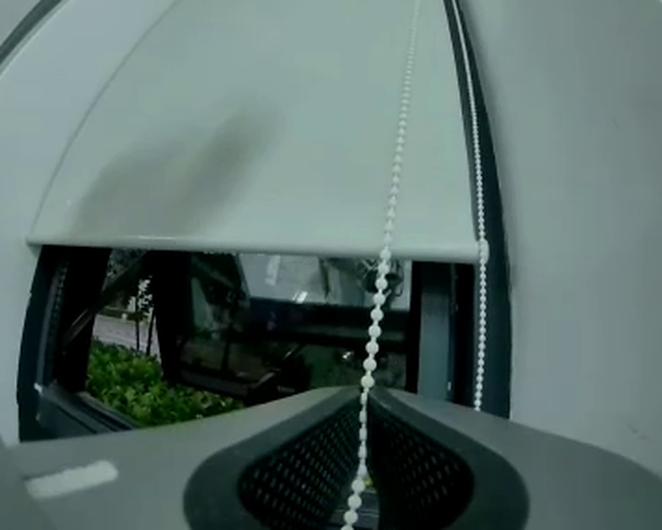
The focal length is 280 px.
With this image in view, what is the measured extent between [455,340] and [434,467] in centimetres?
22.3

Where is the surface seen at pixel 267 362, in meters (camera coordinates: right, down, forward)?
(-0.157, 0.237, 0.669)

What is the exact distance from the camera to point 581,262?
0.117 metres

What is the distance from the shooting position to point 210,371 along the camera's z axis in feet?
2.205

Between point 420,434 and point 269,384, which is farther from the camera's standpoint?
point 269,384

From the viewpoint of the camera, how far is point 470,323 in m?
0.241

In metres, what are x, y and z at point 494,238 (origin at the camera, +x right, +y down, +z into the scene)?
(0.157, -0.026, 0.241)

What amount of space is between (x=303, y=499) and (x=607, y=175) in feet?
0.596

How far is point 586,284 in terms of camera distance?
0.112m

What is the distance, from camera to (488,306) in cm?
22.8

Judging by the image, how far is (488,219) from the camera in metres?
0.247

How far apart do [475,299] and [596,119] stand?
0.177m

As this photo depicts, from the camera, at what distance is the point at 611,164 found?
87 millimetres

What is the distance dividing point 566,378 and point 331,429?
14.1 cm

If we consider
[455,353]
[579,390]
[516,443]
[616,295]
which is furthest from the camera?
[455,353]

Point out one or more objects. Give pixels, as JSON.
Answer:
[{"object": "white roller blind", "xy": [238, 102]}]

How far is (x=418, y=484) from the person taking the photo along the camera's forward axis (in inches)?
2.85

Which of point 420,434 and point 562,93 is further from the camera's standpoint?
point 562,93
